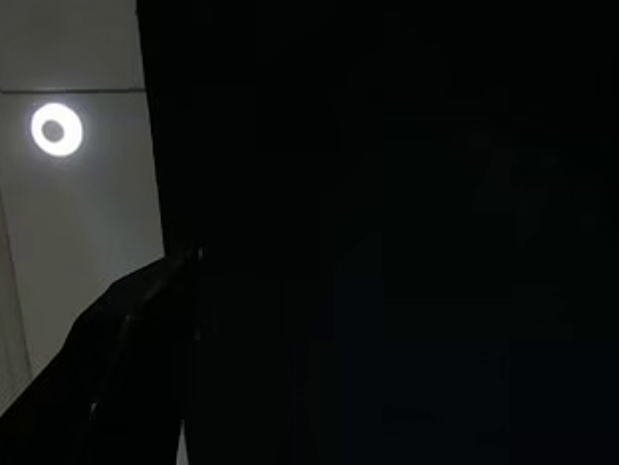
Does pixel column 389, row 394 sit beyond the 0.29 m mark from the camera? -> Yes
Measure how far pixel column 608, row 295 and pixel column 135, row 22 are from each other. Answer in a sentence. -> Pixel column 608, row 295 and pixel column 135, row 22 are 0.407 m apart.
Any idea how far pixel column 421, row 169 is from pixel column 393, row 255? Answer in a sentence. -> Measured point to point, pixel column 421, row 169 and pixel column 393, row 255 are 0.069 m apart.
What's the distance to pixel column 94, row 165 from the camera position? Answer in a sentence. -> From where the picture was taken, pixel column 94, row 165 is about 0.656 m away.
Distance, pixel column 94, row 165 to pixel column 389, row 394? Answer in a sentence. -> As the crow flies, pixel column 94, row 165 to pixel column 389, row 394 is 0.298 m.
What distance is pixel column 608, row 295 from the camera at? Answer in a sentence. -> Relative to the camera, pixel column 608, row 295 sits at a depth of 0.573 m.
